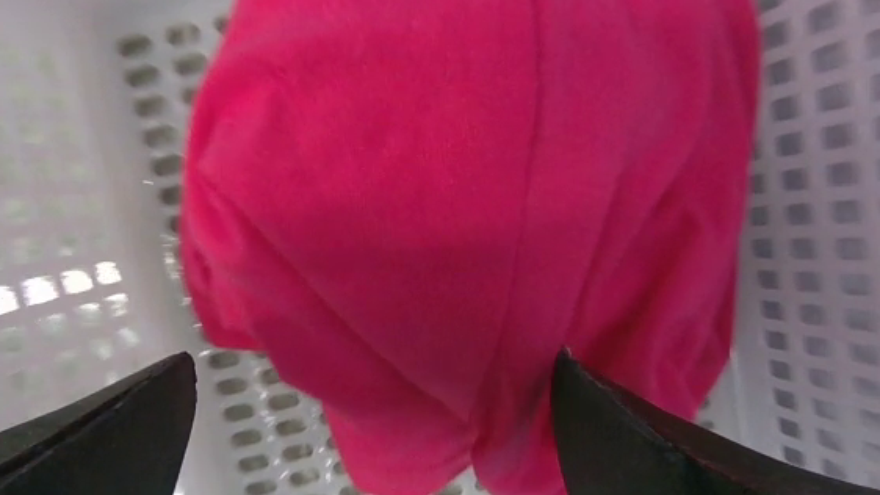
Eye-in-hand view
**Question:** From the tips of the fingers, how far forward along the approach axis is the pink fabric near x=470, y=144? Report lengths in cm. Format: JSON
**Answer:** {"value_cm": 2.6}

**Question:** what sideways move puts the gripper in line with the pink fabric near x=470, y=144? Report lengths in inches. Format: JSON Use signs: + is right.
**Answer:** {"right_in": 0.9}

